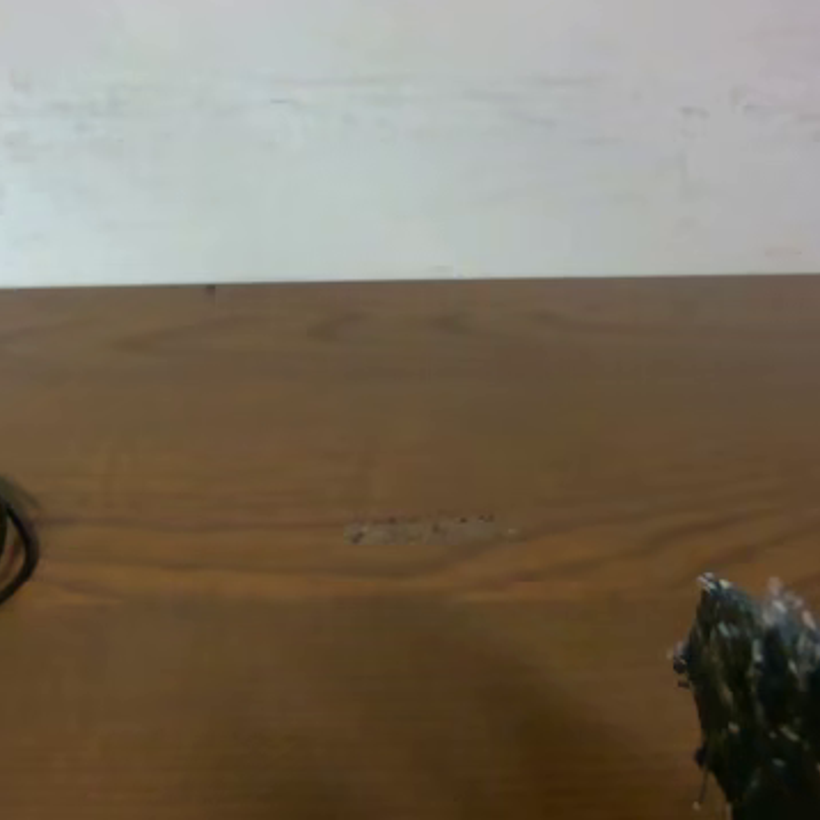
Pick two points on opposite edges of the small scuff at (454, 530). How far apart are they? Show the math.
True size ≈ 8.5 cm
Endpoints: (344, 530), (521, 530)
Apparent size = 521 − 344 = 177 px
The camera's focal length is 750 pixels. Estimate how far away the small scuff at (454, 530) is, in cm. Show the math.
Depth = focal length × true size ÷ apparent size = 750 × 8.5 ÷ 177 = 36.0 cm
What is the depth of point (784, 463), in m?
0.398
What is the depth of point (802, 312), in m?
0.552
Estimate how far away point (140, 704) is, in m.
0.282
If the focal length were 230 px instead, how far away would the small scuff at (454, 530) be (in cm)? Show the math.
Depth = focal length × true size ÷ apparent size = 230 × 8.5 ÷ 177 = 11.0 cm
